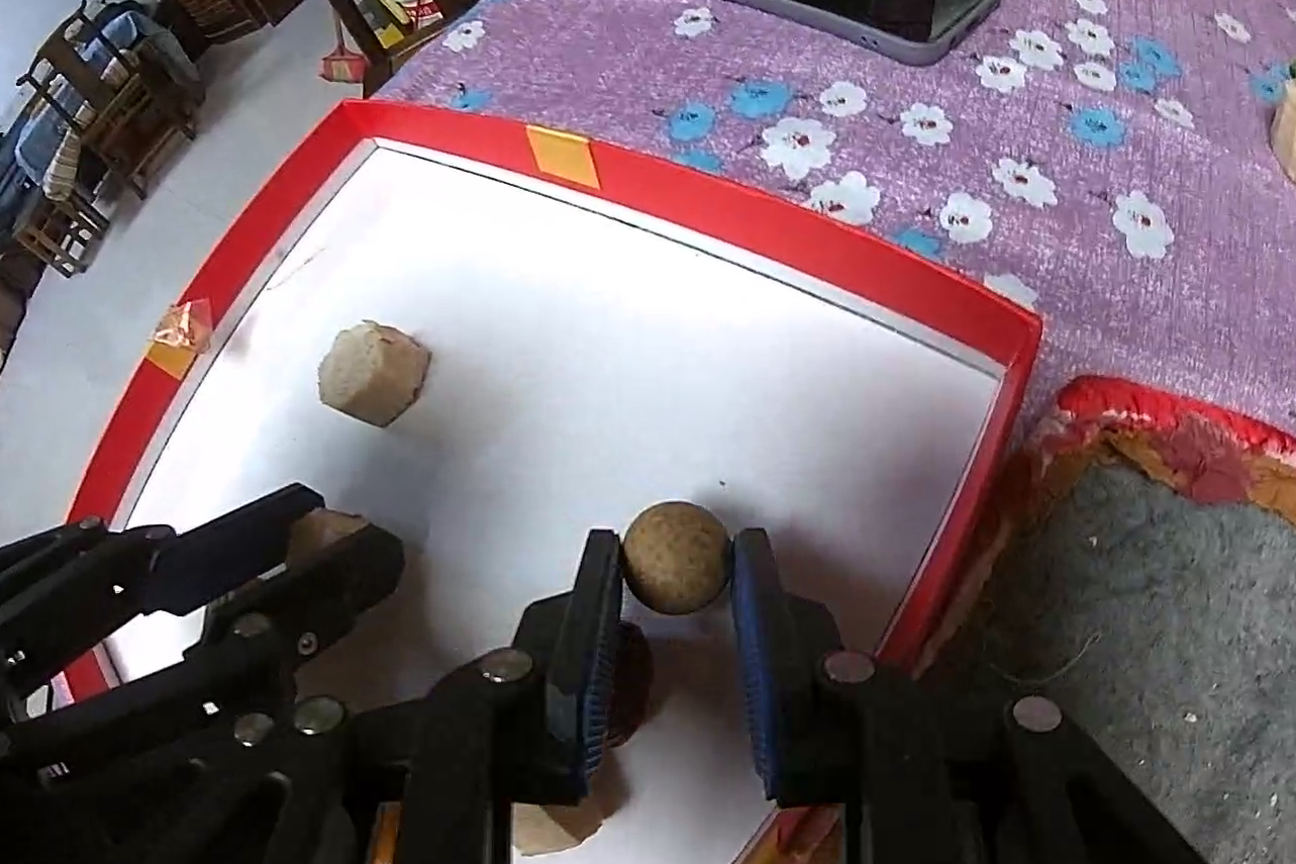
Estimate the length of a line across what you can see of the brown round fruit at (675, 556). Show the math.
Physical span ≈ 2.2 cm
Edges: (675, 501), (675, 613)
Span in the image = 613 - 501 = 112 px
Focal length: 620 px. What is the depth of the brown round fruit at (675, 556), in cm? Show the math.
Distance = focal length · physical span / span in the image = 620 · 2.2 / 112 = 12.2 cm
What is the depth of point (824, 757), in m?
0.066
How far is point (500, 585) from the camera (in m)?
0.141
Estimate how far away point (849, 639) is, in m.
0.120
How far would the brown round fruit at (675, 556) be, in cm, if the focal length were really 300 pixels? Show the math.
Distance = focal length · physical span / span in the image = 300 · 2.2 / 112 = 5.9 cm
